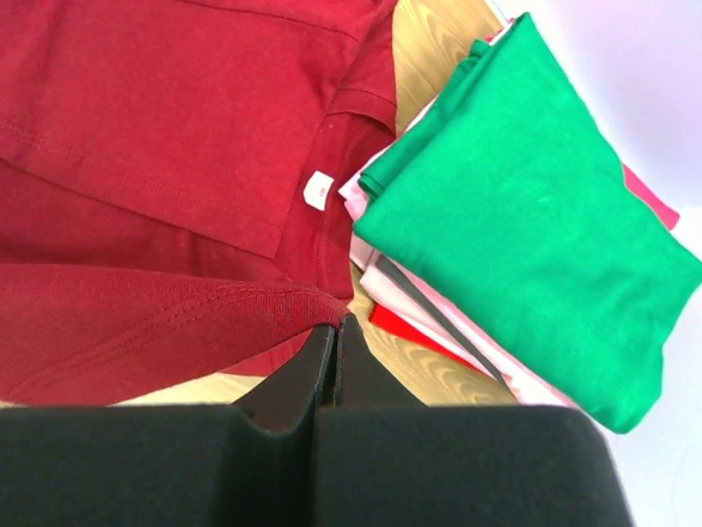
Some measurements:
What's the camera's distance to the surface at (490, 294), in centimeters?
31.0 centimeters
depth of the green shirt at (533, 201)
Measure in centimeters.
33.0 centimeters
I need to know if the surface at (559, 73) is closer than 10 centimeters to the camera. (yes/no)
no
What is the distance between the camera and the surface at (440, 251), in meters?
0.307 meters
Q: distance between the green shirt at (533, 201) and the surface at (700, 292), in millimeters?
257 millimeters
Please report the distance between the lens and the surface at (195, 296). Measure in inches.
6.3 inches
